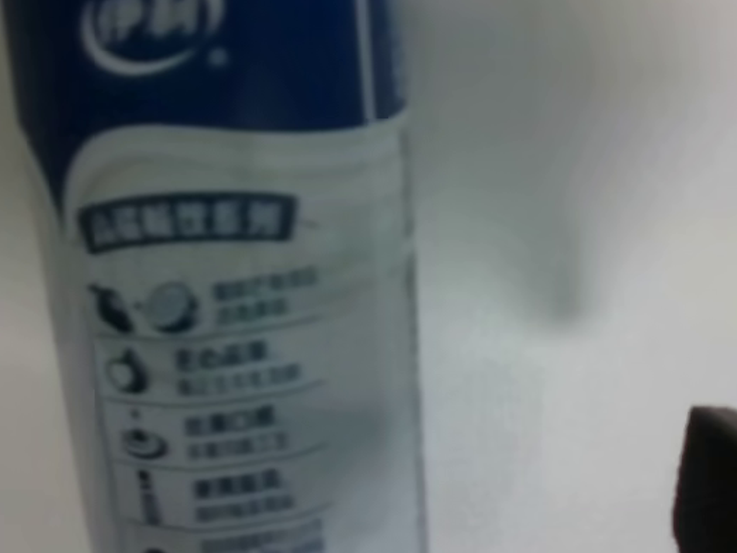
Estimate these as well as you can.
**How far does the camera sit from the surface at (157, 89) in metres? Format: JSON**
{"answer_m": 0.092}

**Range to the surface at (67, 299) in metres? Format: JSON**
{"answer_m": 0.105}

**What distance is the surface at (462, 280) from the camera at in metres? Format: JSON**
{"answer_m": 0.153}

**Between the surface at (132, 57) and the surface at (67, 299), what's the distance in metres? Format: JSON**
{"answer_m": 0.032}

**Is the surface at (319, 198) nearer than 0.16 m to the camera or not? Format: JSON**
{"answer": true}

